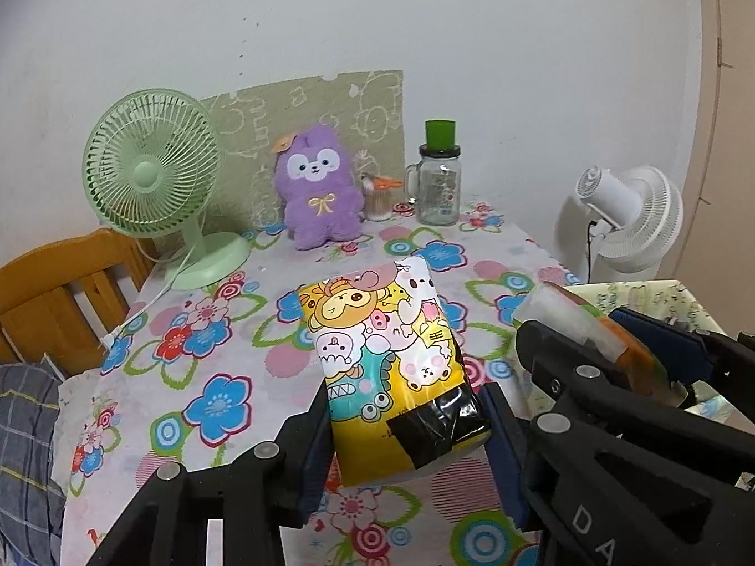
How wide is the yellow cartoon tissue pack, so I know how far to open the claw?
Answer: around 4.5 centimeters
